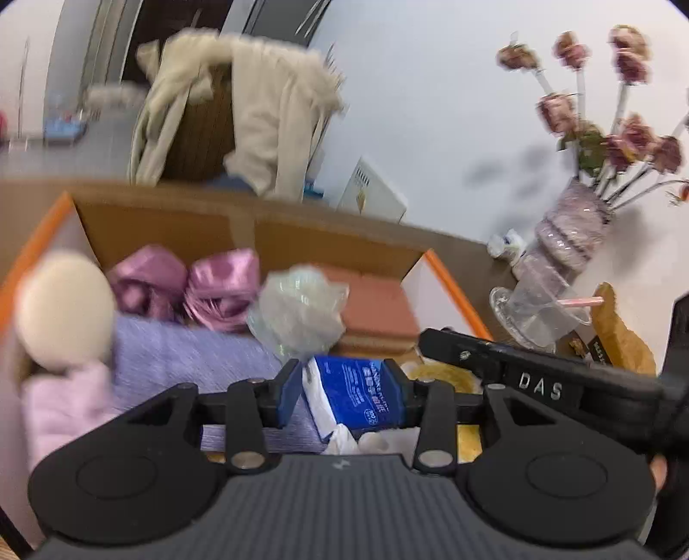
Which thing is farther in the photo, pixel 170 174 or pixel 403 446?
pixel 170 174

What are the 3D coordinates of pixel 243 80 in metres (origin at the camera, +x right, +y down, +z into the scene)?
(-0.259, -0.531, 0.674)

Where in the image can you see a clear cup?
(534,315)

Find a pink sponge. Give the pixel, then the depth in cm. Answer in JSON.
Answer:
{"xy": [379, 310], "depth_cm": 27.2}

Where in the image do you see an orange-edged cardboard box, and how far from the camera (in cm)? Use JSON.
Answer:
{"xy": [241, 224], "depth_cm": 23.7}

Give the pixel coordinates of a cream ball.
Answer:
[65, 310]

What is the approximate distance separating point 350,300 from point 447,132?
0.864m

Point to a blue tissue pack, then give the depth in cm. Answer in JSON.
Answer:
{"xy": [358, 396], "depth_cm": 19.1}

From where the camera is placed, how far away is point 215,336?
0.575ft

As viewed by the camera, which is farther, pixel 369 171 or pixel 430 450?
pixel 369 171

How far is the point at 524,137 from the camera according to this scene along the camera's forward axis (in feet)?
2.154

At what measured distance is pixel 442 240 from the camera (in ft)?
1.792

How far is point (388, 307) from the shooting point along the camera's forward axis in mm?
281

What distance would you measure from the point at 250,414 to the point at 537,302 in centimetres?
43.6

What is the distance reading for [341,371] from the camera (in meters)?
0.200

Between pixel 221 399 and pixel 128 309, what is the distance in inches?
4.82

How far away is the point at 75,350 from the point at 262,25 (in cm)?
276.2

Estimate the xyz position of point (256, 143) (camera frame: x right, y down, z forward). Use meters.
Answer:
(-0.229, -0.378, 0.763)

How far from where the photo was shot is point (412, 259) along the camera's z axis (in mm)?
317

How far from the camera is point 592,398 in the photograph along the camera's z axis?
90 mm

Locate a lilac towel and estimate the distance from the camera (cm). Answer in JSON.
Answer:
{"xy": [190, 362], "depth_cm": 14.9}

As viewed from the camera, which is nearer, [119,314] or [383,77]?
[119,314]

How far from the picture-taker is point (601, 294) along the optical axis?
1.315 ft
